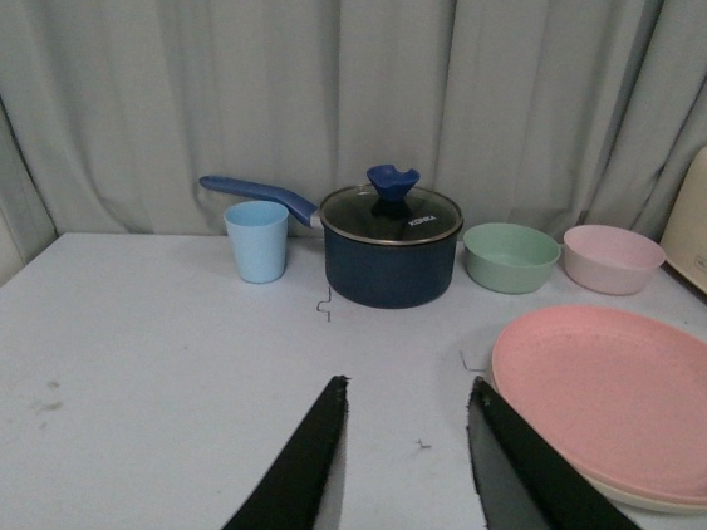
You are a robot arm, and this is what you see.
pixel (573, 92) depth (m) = 0.601
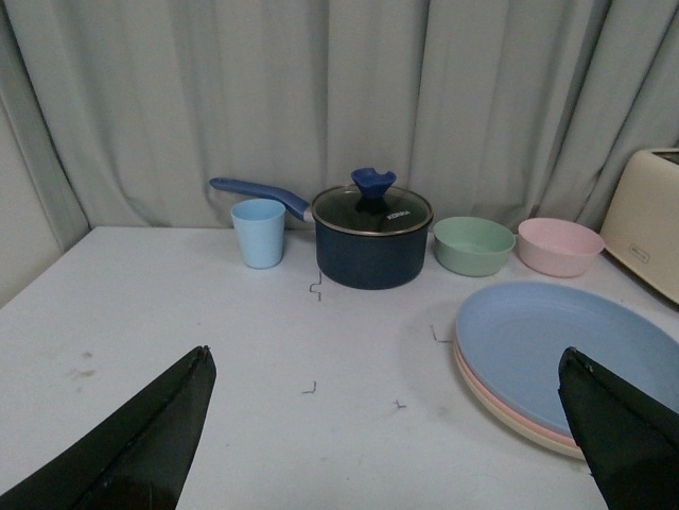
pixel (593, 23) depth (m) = 0.542
